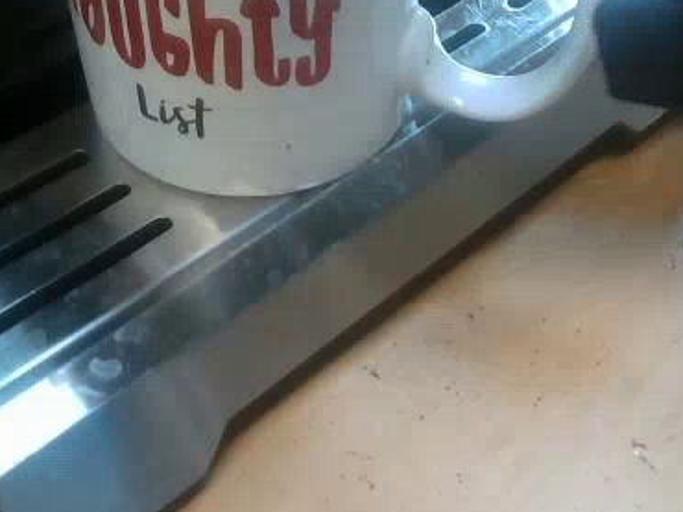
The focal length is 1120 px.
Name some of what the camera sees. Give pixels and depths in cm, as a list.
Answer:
- white mug (211,19): 22.6 cm
- drip tray (17,278): 24.4 cm

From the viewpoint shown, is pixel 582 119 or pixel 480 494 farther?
pixel 582 119

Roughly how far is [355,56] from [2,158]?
89 millimetres

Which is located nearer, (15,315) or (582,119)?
(15,315)

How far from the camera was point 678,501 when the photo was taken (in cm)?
27.2

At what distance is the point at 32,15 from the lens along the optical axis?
0.310 meters

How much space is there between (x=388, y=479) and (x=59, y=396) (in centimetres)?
8.8

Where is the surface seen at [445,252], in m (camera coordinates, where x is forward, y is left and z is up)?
(0.298, -0.028, 0.001)

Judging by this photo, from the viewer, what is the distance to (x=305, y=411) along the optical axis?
0.947 feet

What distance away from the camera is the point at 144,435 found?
0.239 metres

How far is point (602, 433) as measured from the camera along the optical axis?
0.285 meters

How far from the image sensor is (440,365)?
0.299m

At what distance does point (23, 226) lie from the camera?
25.4cm

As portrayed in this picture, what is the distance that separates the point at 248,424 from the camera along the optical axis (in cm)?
28.6

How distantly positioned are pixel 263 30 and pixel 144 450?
0.092 meters

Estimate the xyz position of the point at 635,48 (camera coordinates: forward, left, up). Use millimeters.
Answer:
(198, -53, 37)

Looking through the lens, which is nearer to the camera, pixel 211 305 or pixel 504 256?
pixel 211 305

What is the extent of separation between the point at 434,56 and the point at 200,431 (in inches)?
4.05
